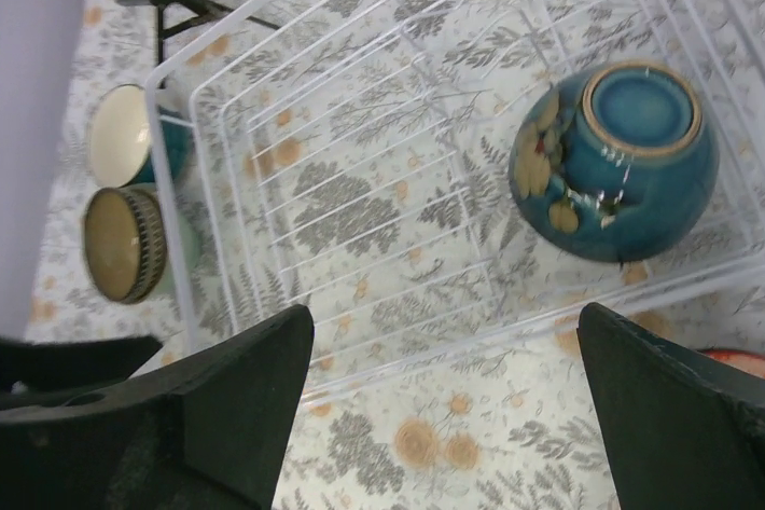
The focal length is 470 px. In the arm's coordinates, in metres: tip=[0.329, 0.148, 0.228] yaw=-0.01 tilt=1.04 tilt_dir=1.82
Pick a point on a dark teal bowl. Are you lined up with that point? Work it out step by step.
Dark teal bowl: pixel (615, 148)
Where the gripper would land, going straight down: (569, 309)
Error right in the image ~ 0.047 m
Error up in the image ~ 0.079 m
Image right, in the arm's axes = (cos(yaw), sin(yaw)) = (cos(-0.01), sin(-0.01)) = (1.000, -0.010)
Image up, in the arm's axes = (-sin(yaw), cos(yaw)) = (0.010, 1.000)
Move = error right * image right + error up * image up = 0.047 * (1.000, -0.010) + 0.079 * (0.010, 1.000) = (0.048, 0.079) m
New position = tip + move = (0.329, 0.148) + (0.048, 0.079) = (0.377, 0.227) m
Distance to move = sqrt(0.048**2 + 0.079**2) = 0.092 m
Lined up (within 0.02 m)? 0.092 >= 0.02, so no
